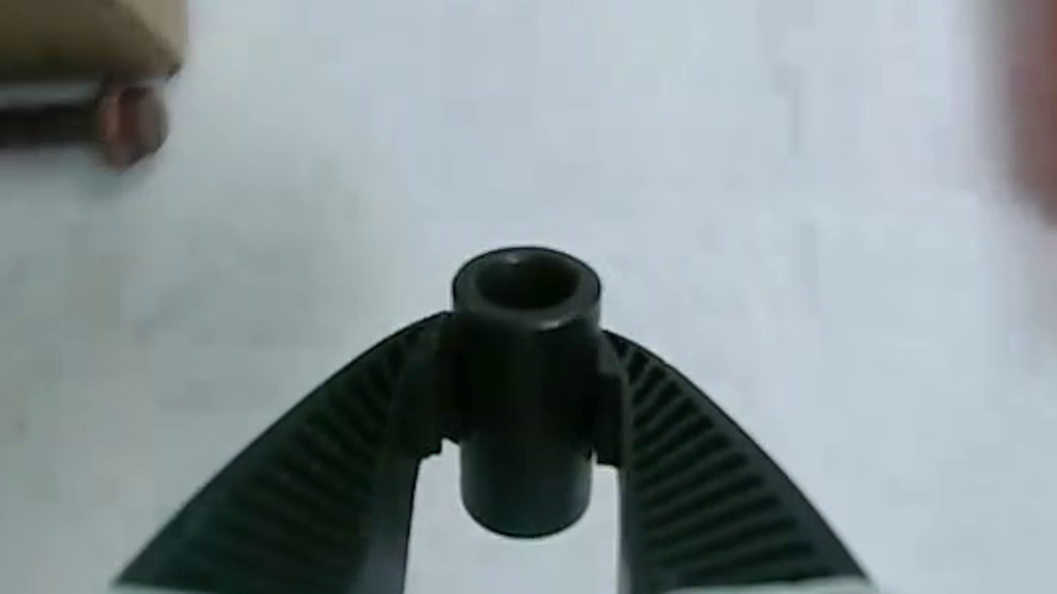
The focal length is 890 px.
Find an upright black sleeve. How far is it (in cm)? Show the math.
Location: (529, 410)
Edges: (524, 249), (545, 535)
Apparent size = √((545 − 524)² + (535 − 249)²) = 287 px
Physical size ≈ 4.3 cm
Distance from the camera = focal length × physical size / apparent size = 890 × 4.3 / 287 = 13.3 cm
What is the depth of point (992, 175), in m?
0.225
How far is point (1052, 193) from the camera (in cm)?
22.5
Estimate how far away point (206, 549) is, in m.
0.086
